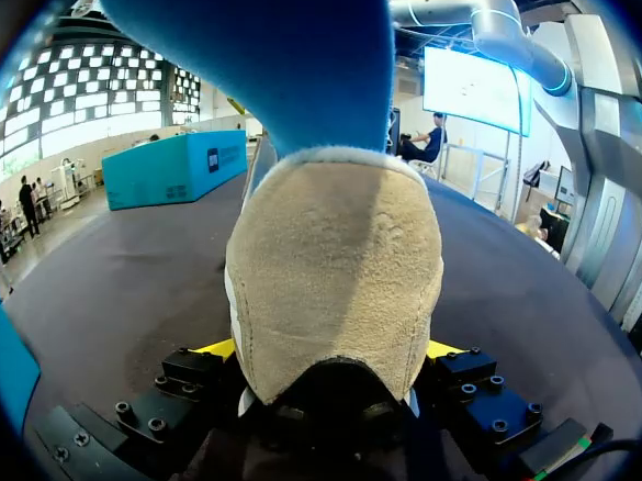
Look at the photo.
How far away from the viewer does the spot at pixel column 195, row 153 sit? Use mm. approximately 399 millimetres
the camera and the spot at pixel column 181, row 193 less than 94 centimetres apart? yes
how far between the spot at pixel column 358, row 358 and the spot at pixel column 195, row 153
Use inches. approximately 18.9 inches
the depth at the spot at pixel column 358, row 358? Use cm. approximately 5.9 centimetres
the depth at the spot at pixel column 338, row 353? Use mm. approximately 59 millimetres
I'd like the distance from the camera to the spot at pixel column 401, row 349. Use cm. approximately 6.1 centimetres
